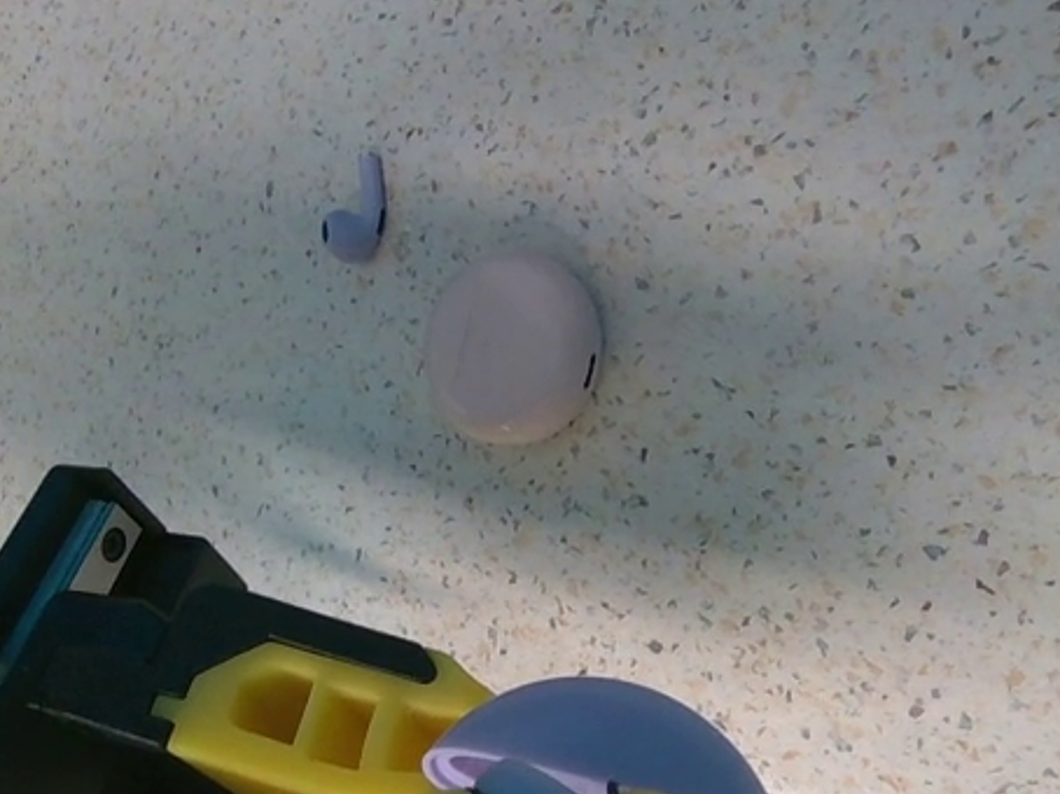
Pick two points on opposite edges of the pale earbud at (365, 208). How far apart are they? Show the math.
True span ≈ 2.7 cm
Endpoints: (338, 255), (383, 179)
Apparent span = sqrt((383 - 338)^2 + (255 - 179)^2) = 88 px
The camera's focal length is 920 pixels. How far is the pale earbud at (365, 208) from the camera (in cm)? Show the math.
Distance = focal length * true span / apparent span = 920 * 2.7 / 88 = 28.2 cm
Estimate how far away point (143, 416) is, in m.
0.348
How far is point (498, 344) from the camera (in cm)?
22.8
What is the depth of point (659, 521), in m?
0.228
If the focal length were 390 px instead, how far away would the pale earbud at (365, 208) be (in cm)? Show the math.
Distance = focal length * true span / apparent span = 390 * 2.7 / 88 = 12.0 cm
